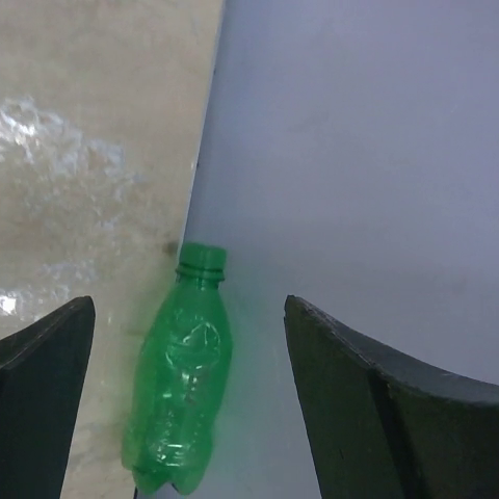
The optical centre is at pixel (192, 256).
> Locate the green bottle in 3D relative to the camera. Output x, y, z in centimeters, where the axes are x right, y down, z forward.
(-0.3, 5.6, 25.0)
